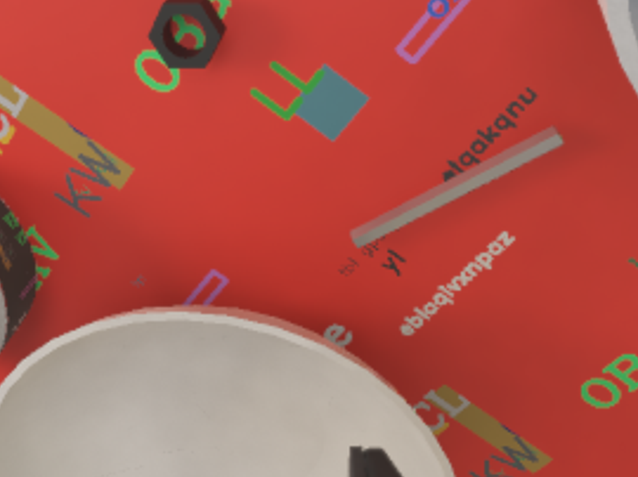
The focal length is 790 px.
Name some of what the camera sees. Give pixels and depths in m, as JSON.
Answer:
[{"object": "nut", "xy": [168, 41], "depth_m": 0.239}]

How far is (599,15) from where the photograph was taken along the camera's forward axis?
0.231 meters

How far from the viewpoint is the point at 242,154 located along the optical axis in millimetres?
261

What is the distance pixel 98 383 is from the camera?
300mm

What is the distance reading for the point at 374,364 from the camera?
298 millimetres

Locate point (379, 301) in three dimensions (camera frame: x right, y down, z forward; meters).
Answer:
(0.021, 0.022, 0.284)

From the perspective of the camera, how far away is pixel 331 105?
0.250 meters

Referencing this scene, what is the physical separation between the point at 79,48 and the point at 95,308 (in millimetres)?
100

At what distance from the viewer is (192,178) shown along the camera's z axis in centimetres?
26.7

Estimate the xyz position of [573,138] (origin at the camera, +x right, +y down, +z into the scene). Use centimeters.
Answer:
(7.7, -3.1, 24.9)

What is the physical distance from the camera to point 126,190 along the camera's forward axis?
10.68 inches

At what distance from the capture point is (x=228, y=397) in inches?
12.10
